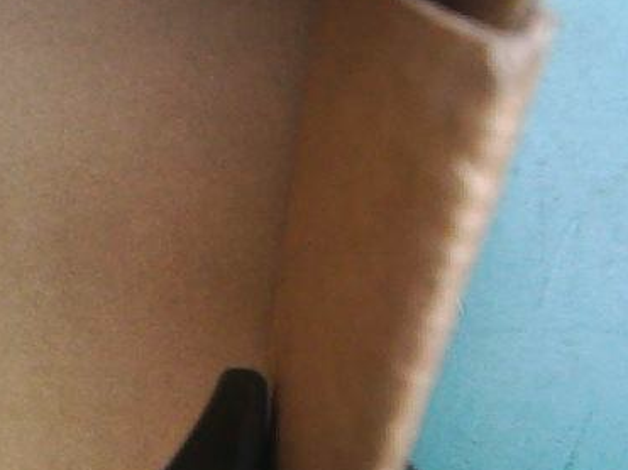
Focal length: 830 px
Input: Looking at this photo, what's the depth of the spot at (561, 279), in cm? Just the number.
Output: 23.1
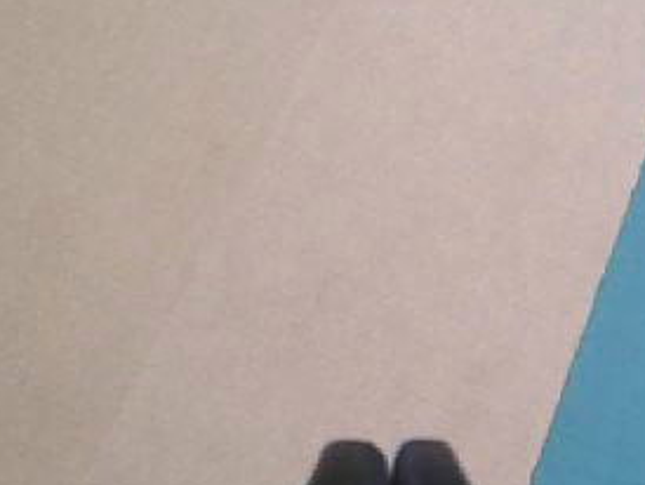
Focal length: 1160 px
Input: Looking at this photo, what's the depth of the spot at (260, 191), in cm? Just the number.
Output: 31.3
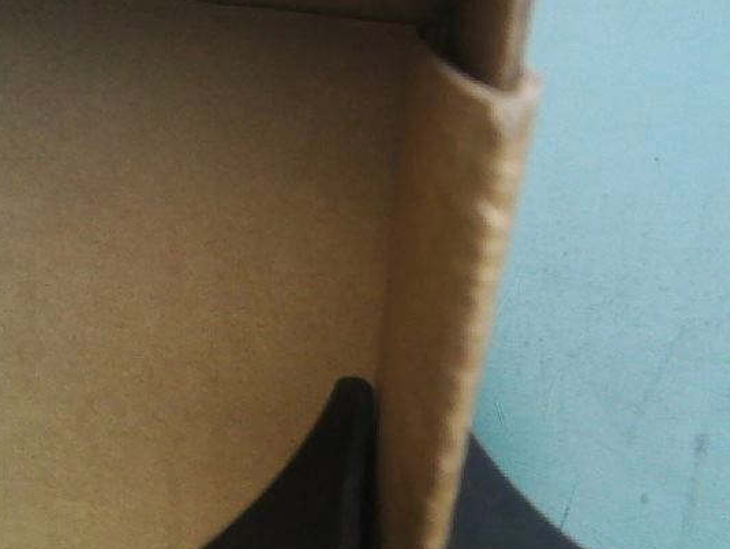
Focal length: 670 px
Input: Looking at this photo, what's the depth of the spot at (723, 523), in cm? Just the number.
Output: 31.8
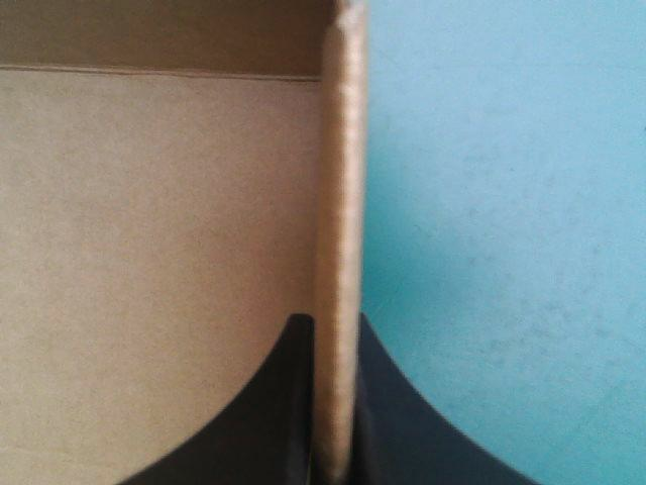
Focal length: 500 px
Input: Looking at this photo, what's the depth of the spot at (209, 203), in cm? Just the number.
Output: 16.8
